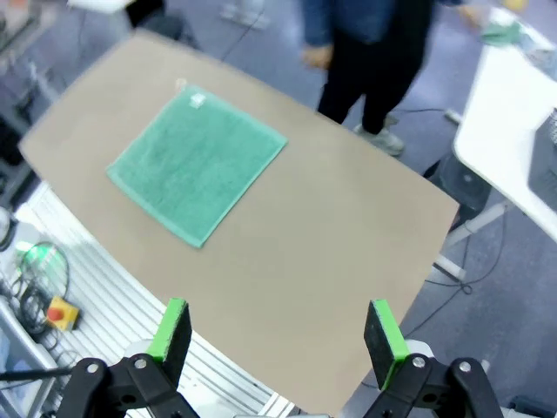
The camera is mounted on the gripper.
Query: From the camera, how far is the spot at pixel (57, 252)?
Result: 31.0 inches
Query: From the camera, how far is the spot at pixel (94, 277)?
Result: 30.3 inches
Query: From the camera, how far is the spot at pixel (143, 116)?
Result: 30.9 inches
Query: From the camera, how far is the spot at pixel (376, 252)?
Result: 26.1 inches
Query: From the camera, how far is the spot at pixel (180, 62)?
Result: 33.7 inches
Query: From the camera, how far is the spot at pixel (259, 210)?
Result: 27.3 inches
